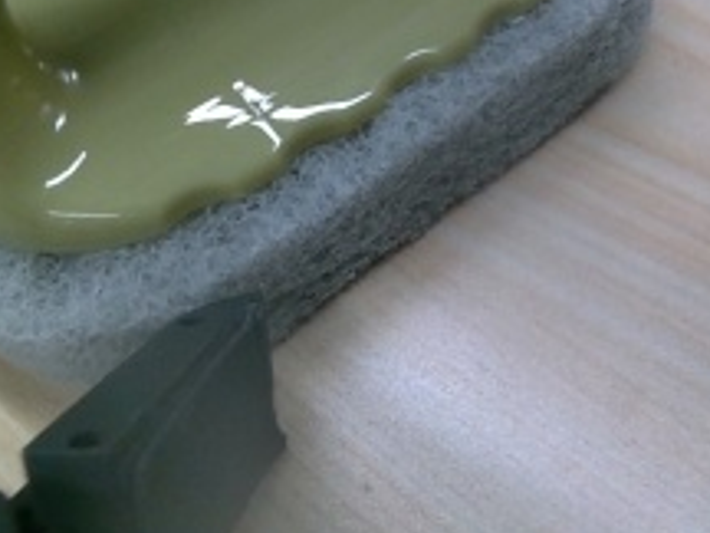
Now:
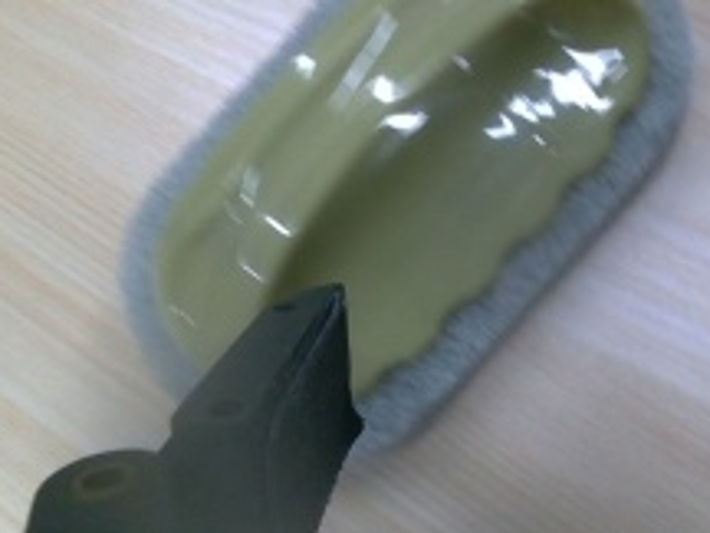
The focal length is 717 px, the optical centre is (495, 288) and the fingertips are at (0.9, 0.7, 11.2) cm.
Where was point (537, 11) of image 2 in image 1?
out of view
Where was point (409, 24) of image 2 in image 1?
out of view
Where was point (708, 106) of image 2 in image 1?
[675, 34]
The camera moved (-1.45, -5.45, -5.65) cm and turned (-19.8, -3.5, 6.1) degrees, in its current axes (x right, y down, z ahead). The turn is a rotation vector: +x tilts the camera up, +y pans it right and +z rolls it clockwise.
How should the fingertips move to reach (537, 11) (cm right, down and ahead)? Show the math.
Same point in image 1: out of view, so can't triangulate
Depth ≈ 14.1 cm
Right of the camera = (x - centre x) * depth / focal length = (537 - 495) * 14.1 / 717 = 0.8 cm
Down from the camera = (y - centre y) * depth / focal length = (11 - 288) * 14.1 / 717 = -5.4 cm
Offset = (right, down, depth) - fingertips = (0.8, -5.4, 14.1) - (0.9, 0.7, 11.2) = (-0.1, -6.1, 2.9) cm
Between the fingers? no
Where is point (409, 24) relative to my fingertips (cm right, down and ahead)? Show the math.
Same point in image 1: out of view, so can't triangulate
Depth ≈ 14.1 cm
Right of the camera = (x - centre x) * depth / focal length = (409 - 495) * 14.1 / 717 = -1.7 cm
Down from the camera = (y - centre y) * depth / focal length = (24 - 288) * 14.1 / 717 = -5.2 cm
Offset = (right, down, depth) - fingertips = (-1.7, -5.2, 14.1) - (0.9, 0.7, 11.2) = (-2.6, -5.9, 2.9) cm
Between the fingers? no
